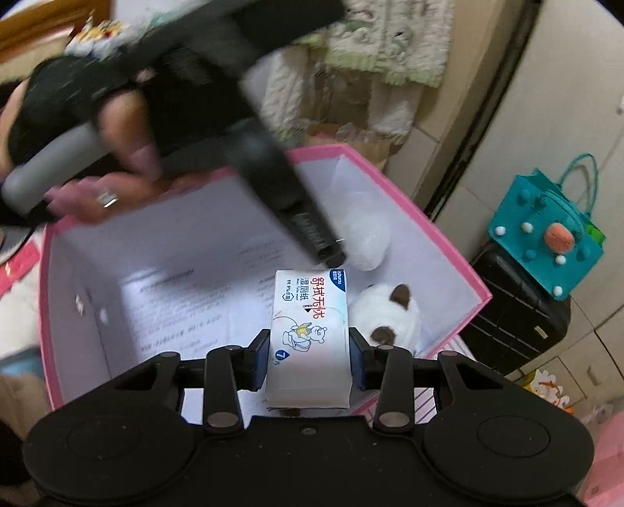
Need depth of the surface at (x=68, y=303) from the camera. No need to be exact. Spell it out.
Fifteen centimetres
Which is nearer to the camera, would you say: the surface at (x=354, y=350) or the surface at (x=524, y=166)?
The surface at (x=354, y=350)
Find the distance between the surface at (x=315, y=375) and the surface at (x=524, y=166). No need to be exact. Spell it out.
Eighty-five centimetres
Depth to the surface at (x=315, y=375), please. No need to be exact. Spell it out.
Thirteen centimetres
Is the surface at (x=420, y=215) in front of the surface at (x=345, y=159), as seen from the camera? True or false?
True
Quick one: depth of the surface at (x=363, y=48)? No need to be exact. Spell it out.
Fifty-nine centimetres
